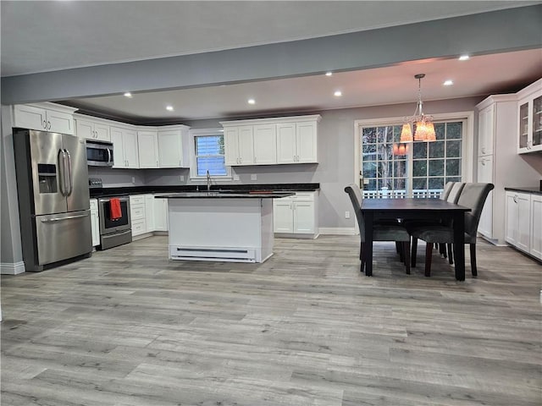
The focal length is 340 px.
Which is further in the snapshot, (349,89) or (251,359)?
(349,89)

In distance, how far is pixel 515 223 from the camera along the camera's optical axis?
457cm

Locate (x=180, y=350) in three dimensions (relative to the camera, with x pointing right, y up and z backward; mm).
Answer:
(-575, -942, -2174)

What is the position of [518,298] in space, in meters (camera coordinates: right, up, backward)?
(2.13, -0.82, -2.93)

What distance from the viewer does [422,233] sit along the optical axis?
363 centimetres

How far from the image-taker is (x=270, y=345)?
2.21 meters

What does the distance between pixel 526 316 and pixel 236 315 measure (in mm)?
2190

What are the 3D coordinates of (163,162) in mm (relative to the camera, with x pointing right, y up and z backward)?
(-2158, 810, -6871)

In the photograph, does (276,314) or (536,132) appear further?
(536,132)

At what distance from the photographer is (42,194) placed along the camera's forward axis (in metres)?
4.16

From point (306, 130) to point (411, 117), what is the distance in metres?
1.89

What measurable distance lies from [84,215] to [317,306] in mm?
3594

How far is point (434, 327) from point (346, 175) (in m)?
4.07

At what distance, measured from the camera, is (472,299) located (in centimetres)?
293

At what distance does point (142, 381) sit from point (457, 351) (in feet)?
6.09

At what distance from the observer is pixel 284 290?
10.8 feet

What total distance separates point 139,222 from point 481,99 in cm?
619

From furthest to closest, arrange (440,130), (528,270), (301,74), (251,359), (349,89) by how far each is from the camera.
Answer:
(440,130)
(349,89)
(528,270)
(301,74)
(251,359)

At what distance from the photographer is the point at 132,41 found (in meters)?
2.94

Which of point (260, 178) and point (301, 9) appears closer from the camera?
point (301, 9)

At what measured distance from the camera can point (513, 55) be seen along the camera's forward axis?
3.53 metres

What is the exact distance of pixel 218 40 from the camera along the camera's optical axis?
294 centimetres

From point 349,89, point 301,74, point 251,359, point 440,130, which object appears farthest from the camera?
point 440,130
